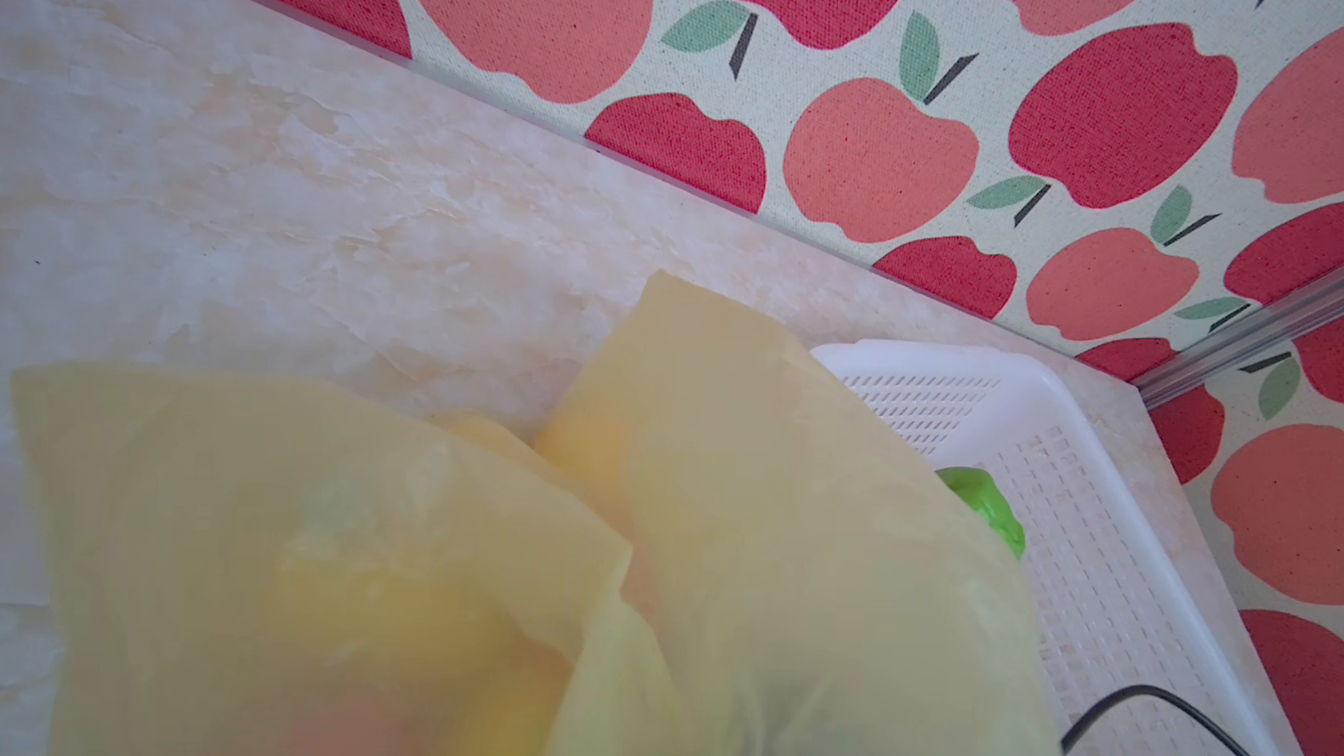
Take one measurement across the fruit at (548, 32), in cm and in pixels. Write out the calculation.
Actual size: about 16.4 cm
Opposite edges: (443, 32), (647, 32)
Apparent size = 647 - 443 = 204 px
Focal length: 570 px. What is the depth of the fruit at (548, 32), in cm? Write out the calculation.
Distance from the camera = focal length * actual size / apparent size = 570 * 16.4 / 204 = 45.8 cm
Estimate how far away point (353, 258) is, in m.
0.353
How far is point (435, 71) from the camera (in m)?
0.482
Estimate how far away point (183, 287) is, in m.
0.304
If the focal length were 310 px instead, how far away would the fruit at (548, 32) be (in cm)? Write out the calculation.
Distance from the camera = focal length * actual size / apparent size = 310 * 16.4 / 204 = 24.9 cm
